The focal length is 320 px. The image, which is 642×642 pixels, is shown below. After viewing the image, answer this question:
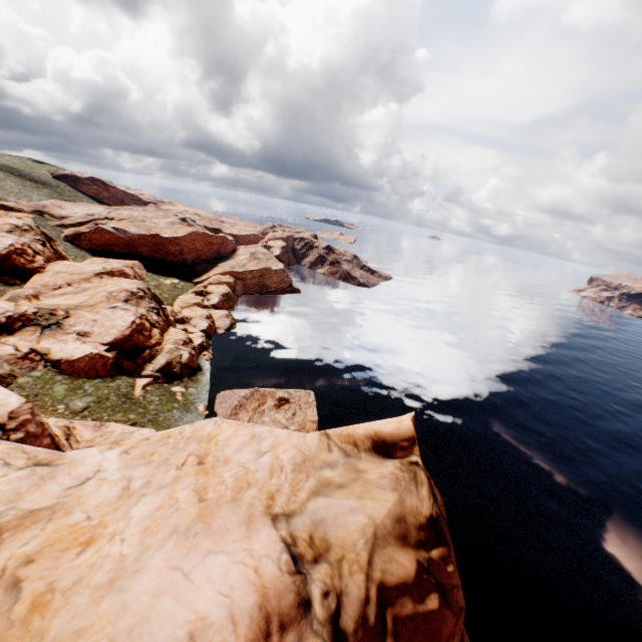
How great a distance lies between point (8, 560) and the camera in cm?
634

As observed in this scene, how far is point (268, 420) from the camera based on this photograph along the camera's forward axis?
4022 centimetres

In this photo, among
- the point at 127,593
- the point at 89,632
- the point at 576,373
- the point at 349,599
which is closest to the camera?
the point at 89,632

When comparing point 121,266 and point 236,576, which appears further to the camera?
point 121,266

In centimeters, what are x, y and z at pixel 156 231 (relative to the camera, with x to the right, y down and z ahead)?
(-4062, -2224, 7950)

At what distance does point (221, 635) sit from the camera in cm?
634

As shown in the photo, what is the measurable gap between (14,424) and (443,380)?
58.1 meters

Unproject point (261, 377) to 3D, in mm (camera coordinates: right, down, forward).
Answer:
(-9140, 8679, 49156)

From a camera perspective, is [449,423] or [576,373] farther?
[576,373]

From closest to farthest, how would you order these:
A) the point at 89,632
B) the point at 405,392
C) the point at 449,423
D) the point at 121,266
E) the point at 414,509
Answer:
1. the point at 89,632
2. the point at 414,509
3. the point at 449,423
4. the point at 405,392
5. the point at 121,266

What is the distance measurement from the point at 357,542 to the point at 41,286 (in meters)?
58.4

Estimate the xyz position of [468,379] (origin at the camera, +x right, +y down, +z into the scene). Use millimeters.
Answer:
(28146, 11163, 61062)

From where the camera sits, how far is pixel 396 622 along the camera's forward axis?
842 cm

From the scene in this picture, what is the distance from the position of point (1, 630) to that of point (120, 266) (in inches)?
2526

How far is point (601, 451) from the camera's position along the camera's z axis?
1882 inches

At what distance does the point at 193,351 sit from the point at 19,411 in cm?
3371

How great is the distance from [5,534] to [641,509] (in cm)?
5840

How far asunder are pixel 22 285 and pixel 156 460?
54428 millimetres

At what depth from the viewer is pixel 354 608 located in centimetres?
800

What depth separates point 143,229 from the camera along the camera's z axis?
79.3m

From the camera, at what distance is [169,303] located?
62.1 m

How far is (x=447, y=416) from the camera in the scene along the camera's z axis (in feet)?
160

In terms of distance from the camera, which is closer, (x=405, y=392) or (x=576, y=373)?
(x=405, y=392)
